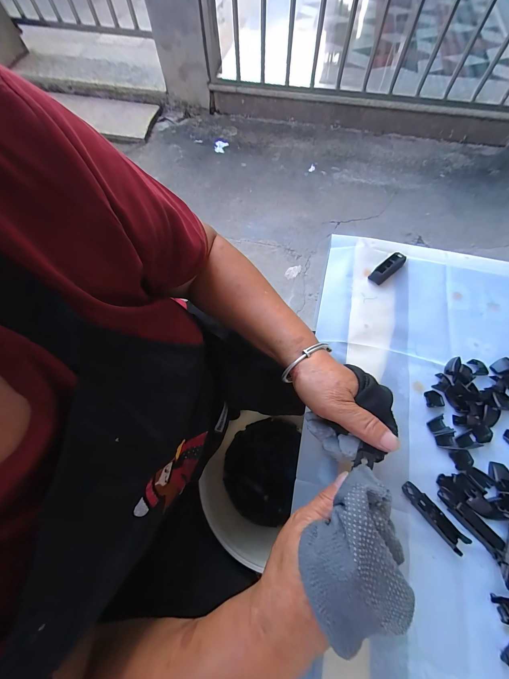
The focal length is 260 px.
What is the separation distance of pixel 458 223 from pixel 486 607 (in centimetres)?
130.1

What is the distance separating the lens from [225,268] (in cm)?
30.8

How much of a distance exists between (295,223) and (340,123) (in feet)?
2.041

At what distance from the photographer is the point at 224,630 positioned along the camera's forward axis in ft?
0.618

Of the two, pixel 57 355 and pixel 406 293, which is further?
pixel 406 293

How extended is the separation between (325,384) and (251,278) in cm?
14.8

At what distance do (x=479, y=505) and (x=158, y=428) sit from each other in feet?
1.052

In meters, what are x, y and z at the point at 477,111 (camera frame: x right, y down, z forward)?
(0.945, -0.966, 1.114)

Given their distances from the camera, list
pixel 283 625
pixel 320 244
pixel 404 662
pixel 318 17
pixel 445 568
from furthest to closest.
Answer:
pixel 318 17 → pixel 320 244 → pixel 445 568 → pixel 404 662 → pixel 283 625

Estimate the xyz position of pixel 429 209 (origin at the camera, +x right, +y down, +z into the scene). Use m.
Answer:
(0.748, -0.553, 1.118)

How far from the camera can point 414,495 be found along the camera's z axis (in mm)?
268

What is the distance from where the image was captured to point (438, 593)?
0.237 m

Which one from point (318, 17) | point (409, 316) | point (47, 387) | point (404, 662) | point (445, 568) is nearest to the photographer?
point (47, 387)

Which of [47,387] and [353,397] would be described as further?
[353,397]

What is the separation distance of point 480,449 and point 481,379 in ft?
0.287

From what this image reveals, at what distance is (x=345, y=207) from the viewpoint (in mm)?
1152

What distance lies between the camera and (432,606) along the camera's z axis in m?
0.232

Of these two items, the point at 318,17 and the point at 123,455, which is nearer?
the point at 123,455

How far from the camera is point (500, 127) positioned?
1142 millimetres

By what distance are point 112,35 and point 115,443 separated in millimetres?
2064

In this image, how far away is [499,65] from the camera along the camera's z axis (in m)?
1.183

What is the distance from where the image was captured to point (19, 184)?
0.445ft

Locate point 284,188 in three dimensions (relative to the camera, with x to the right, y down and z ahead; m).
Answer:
(0.135, -0.666, 1.168)
